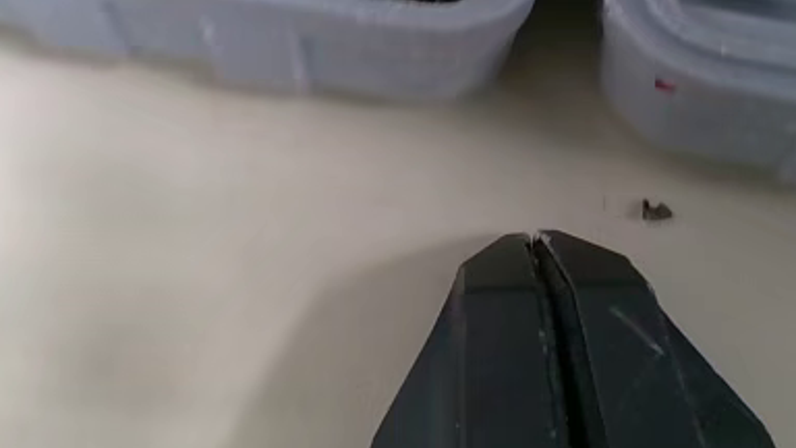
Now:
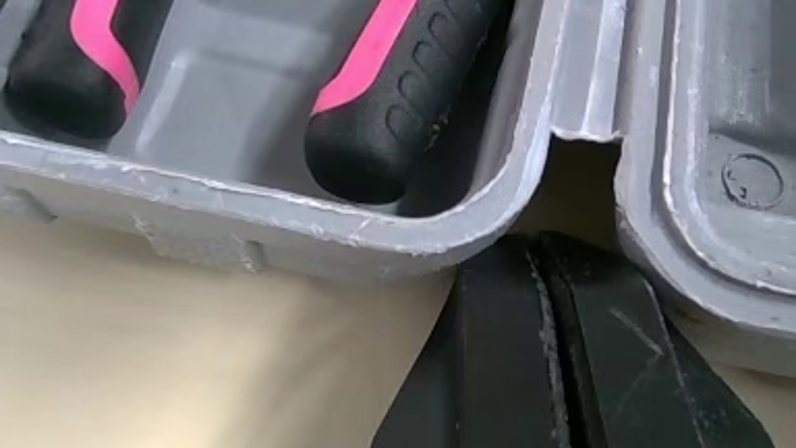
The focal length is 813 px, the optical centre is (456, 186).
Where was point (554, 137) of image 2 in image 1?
out of view
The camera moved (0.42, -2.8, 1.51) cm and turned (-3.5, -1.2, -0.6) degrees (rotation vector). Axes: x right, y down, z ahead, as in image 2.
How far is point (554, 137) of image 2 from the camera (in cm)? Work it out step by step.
Same point in image 1: out of view, so can't triangulate
Depth ≈ 8.2 cm
